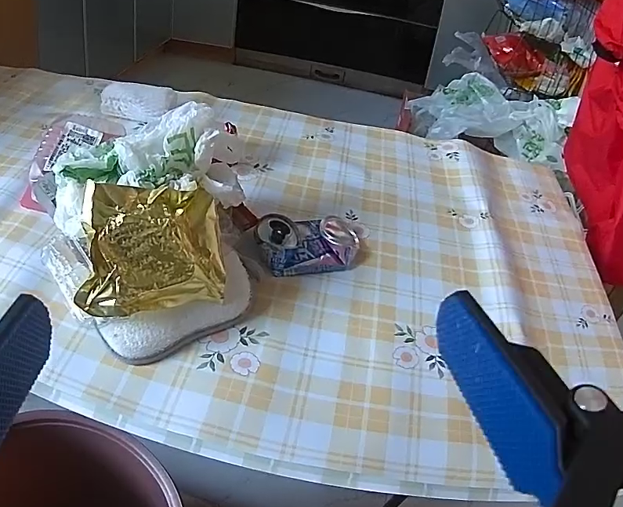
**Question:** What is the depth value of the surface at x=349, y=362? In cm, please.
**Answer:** Approximately 44.9 centimeters.

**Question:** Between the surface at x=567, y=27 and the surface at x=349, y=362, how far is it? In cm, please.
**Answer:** Approximately 133.3 centimeters.

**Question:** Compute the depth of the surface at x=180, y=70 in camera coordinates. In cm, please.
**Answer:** Approximately 195.0 centimeters.

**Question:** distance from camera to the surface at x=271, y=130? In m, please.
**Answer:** Approximately 0.741 meters.

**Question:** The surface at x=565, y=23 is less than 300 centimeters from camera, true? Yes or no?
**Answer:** Yes.

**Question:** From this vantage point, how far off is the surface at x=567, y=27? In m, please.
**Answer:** Approximately 1.224 meters.

